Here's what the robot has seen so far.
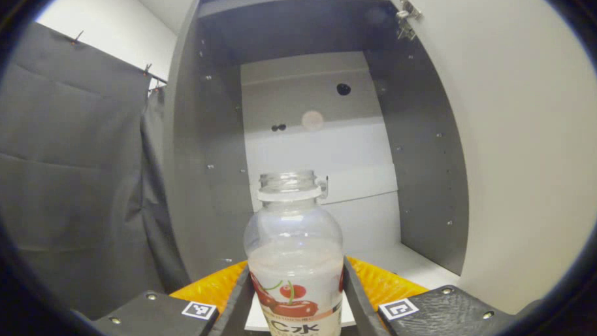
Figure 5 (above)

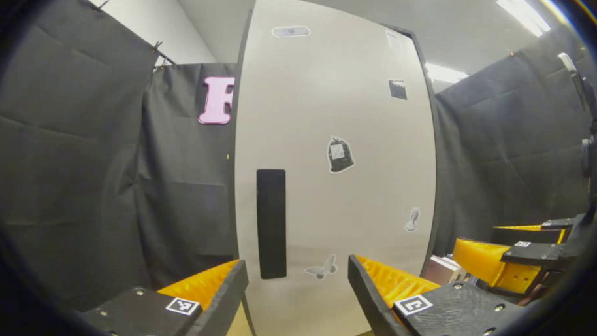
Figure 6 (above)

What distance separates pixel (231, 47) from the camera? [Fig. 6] 234.9 centimeters
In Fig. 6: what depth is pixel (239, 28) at 191.1 centimeters
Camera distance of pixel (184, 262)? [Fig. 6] 84.6 centimeters
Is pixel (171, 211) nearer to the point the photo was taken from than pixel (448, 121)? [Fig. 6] yes
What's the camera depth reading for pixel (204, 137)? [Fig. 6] 98.3 centimeters
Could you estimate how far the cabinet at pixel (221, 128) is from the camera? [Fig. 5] 35.8 centimeters
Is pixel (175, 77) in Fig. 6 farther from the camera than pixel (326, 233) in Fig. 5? yes
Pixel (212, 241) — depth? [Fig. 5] 25.8 centimeters
